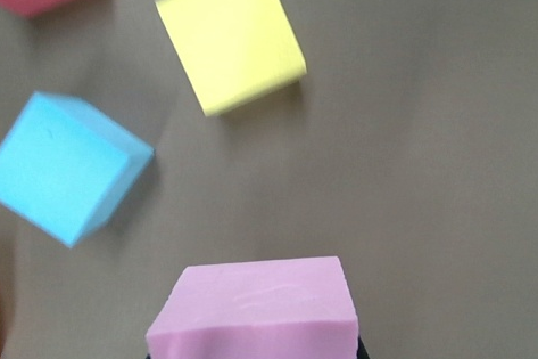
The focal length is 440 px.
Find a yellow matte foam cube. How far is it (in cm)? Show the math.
Location: (225, 22)
Opposite edges: (180, 59), (284, 13)
Size in pixels = √((284 − 180)² + (59 − 13)²) = 114 px
Physical size ≈ 5.9 cm
Depth = focal length × physical size / size in pixels = 440 × 5.9 / 114 = 22.8 cm
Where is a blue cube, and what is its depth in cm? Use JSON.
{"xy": [66, 164], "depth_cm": 24.0}
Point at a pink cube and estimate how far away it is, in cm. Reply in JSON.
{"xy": [254, 341], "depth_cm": 12.2}
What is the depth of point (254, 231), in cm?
30.9
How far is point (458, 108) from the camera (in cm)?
30.1
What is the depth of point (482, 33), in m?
0.294
